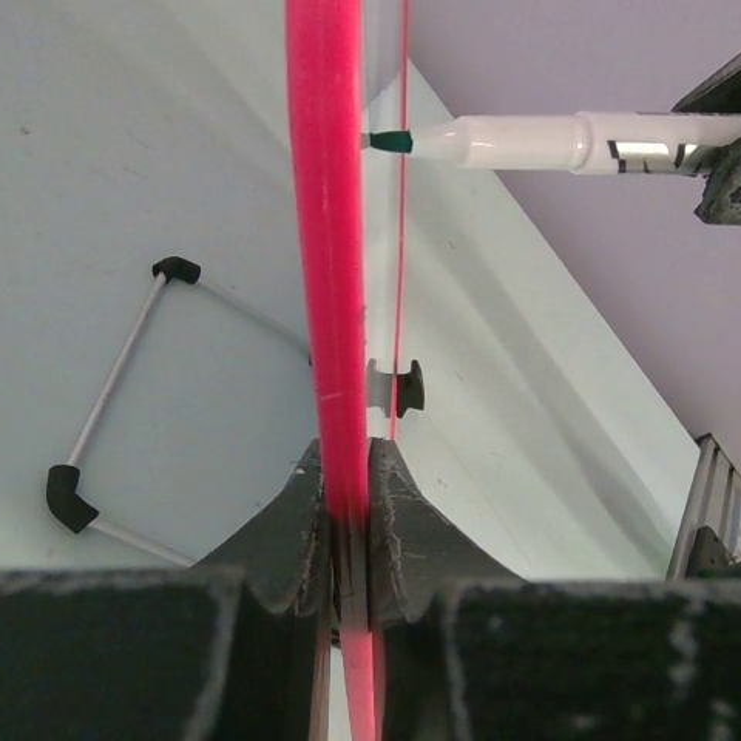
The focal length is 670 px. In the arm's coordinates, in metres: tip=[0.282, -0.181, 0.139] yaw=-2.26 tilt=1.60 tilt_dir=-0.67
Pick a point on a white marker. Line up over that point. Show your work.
White marker: pixel (587, 142)
Going straight down, the gripper lands at: (107, 638)
Error right in the picture ≈ -0.011 m (measured parallel to the ground, though from here the point appears right of the landing spot)
Error up in the picture ≈ 0.015 m
Picture right, in the arm's axes = (cos(yaw), sin(yaw)) = (cos(-2.26), sin(-2.26)) = (-0.636, -0.772)
Picture up, in the arm's axes = (-sin(yaw), cos(yaw)) = (0.772, -0.636)
Move = error right × picture right + error up × picture up = -0.011 × (-0.636, -0.772) + 0.015 × (0.772, -0.636) = (0.019, -0.001) m
Target = tip + move = (0.282, -0.181) + (0.019, -0.001) = (0.301, -0.182) m
Distance to move = √(0.019² + (-0.001)²) = 0.019 m
Lined up already (within 0.02 m)? 0.019 < 0.02, so yes
